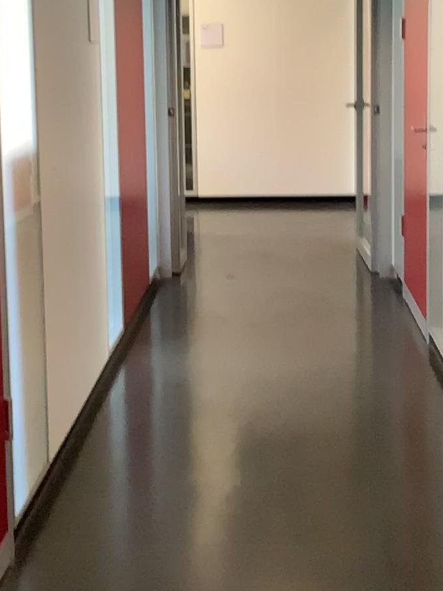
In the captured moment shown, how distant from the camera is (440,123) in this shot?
454 cm

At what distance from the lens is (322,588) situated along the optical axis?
295cm

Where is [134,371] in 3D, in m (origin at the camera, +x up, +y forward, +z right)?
(-0.34, 4.91, -0.40)

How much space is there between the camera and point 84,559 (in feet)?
10.2

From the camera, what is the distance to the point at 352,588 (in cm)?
295

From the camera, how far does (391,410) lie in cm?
428

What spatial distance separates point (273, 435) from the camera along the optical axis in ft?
13.4

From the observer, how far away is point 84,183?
14.3 feet

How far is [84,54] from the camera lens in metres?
4.31

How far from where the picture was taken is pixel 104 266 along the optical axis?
481 centimetres
